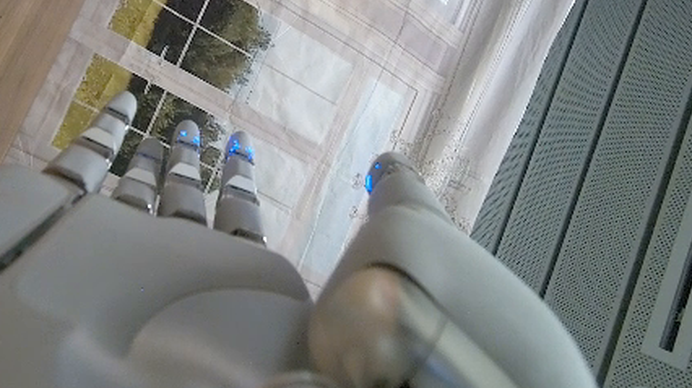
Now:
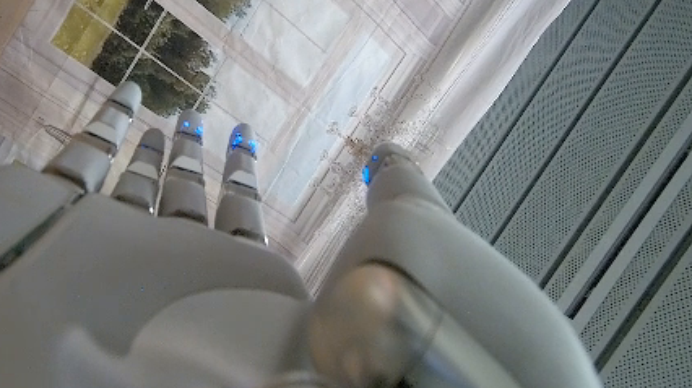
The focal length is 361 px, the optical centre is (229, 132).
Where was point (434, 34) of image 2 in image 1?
[442, 67]
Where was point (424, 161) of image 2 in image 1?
[462, 199]
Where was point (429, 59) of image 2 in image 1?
[443, 92]
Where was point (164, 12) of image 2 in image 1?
[165, 93]
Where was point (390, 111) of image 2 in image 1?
[414, 152]
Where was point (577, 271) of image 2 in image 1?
[657, 292]
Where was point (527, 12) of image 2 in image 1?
[529, 29]
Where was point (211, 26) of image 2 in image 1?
[215, 99]
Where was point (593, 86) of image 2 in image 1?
[608, 89]
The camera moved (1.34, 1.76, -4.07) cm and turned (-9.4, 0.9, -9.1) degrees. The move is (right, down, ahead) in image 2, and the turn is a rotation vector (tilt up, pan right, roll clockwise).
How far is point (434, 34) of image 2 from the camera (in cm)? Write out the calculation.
Match in image 1: (442, 67)
Lens distortion: small, but non-square pixels can throw off triangulation
Depth by eye: about 73.8 cm
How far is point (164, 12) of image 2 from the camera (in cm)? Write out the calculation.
Match in image 1: (165, 93)
Lens distortion: small, but non-square pixels can throw off triangulation
Depth by eye: about 62.4 cm
